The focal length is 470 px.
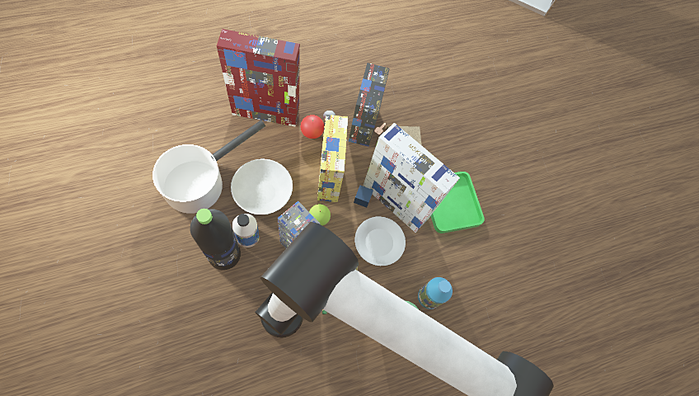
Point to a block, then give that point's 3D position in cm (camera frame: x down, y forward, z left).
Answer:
(363,196), at (-0.4, 133.7, -3.9)

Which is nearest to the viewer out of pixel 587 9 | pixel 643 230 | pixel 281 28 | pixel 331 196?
pixel 331 196

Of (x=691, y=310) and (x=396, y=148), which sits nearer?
(x=396, y=148)

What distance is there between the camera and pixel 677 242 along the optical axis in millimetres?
1437

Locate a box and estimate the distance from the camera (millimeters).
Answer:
[368, 104], 1266 millimeters

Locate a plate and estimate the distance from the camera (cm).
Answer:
(380, 241), 133.2 cm

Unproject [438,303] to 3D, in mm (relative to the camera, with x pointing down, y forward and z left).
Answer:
(269, 1190, -229)

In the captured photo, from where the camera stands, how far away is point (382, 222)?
1344 mm

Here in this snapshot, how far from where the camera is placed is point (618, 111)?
1.607 m

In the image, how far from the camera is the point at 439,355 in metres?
0.605

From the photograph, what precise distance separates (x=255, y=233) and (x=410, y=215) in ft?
1.398

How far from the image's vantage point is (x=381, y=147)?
3.782 feet

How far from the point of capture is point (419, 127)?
1431 millimetres

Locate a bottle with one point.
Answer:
(434, 293)

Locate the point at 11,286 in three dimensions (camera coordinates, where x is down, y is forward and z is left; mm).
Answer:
(226, 1185, 862)

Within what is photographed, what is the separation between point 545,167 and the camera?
1.489m

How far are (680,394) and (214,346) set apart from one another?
49.28 inches

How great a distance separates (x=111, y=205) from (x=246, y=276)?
0.430 metres

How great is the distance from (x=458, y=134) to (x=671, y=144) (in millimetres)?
743

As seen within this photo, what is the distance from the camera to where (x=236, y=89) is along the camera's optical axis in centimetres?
131.1

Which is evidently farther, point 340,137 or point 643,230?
point 643,230
